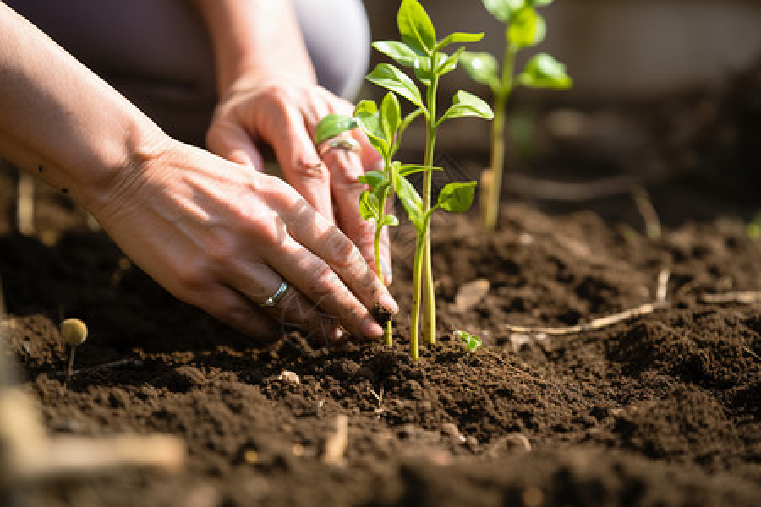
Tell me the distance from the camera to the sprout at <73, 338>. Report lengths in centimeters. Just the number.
60.2
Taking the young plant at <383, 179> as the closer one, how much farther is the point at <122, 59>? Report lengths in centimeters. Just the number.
24.8
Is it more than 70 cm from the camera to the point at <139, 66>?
Yes.
